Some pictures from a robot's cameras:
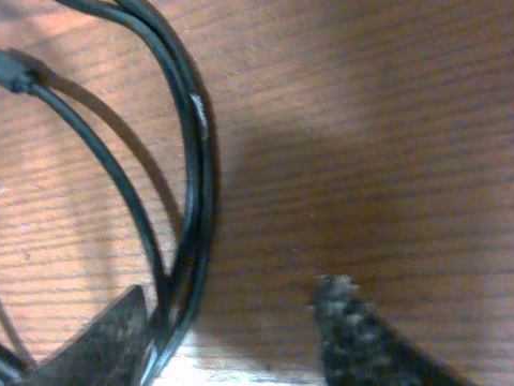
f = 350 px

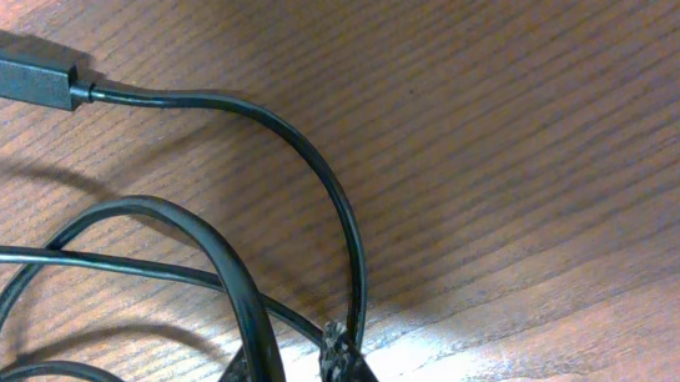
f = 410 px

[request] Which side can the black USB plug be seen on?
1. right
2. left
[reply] 2.
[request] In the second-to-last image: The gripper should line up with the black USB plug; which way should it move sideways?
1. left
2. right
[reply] 1.
